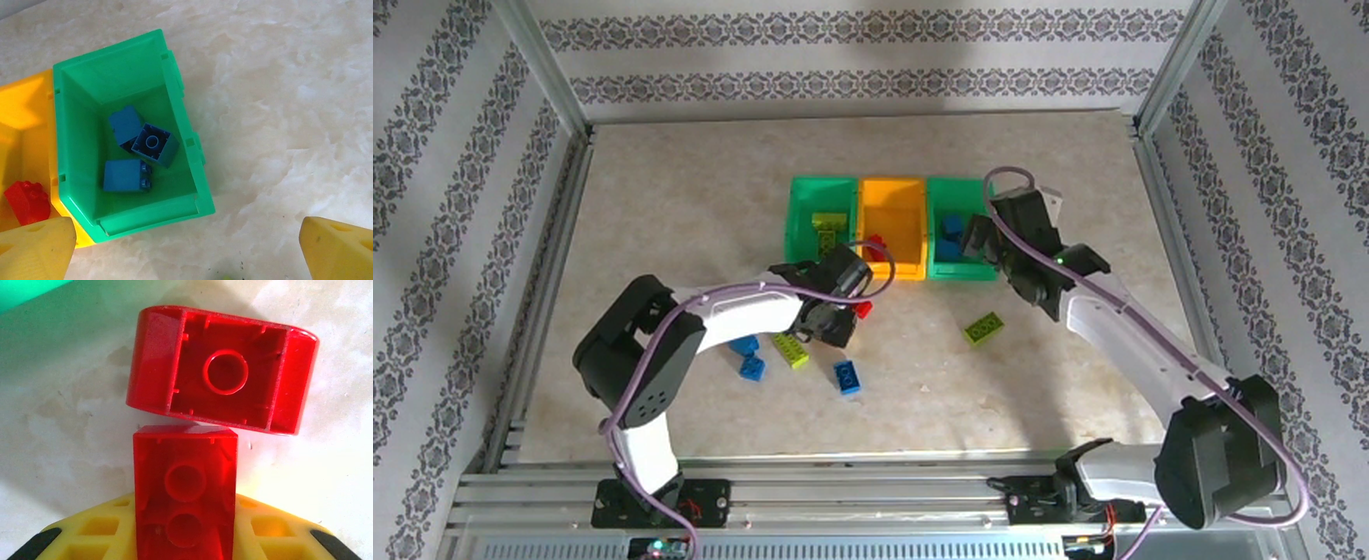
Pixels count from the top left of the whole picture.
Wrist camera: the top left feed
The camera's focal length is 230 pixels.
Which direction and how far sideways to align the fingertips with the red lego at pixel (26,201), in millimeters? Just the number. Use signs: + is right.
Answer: -174
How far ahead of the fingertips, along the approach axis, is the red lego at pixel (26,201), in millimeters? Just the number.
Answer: 126
